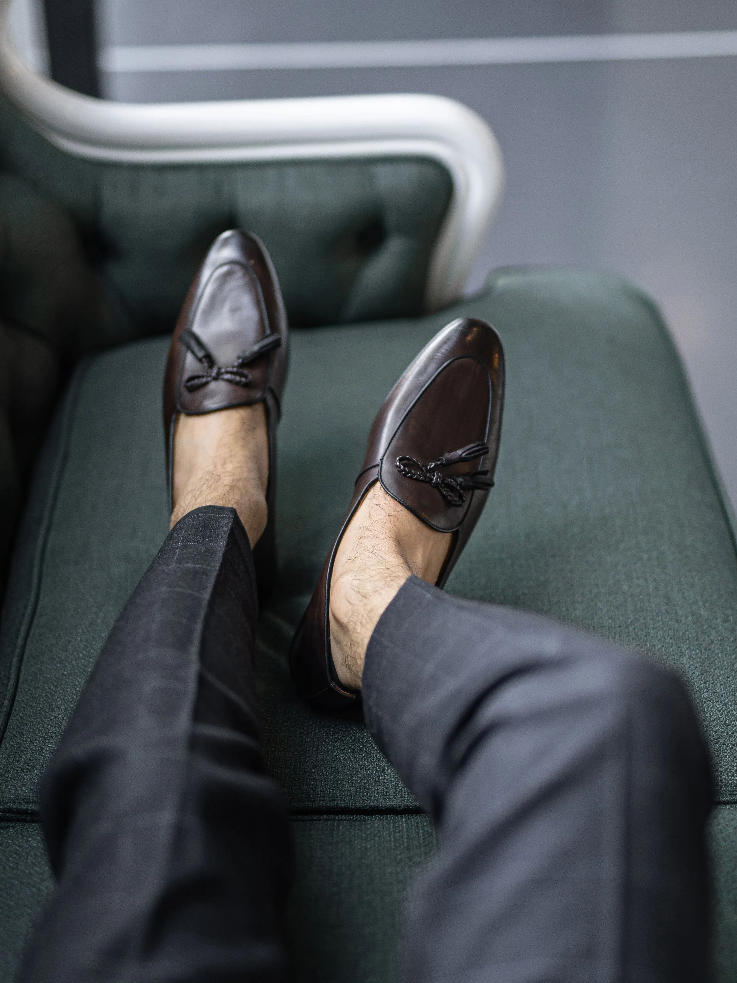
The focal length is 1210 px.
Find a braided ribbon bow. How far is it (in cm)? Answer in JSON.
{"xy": [228, 370], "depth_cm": 89.2}
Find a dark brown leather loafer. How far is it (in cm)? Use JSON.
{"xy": [419, 471], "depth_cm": 82.9}
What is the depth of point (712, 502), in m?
0.89
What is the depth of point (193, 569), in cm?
69.6
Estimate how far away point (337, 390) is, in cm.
96.4
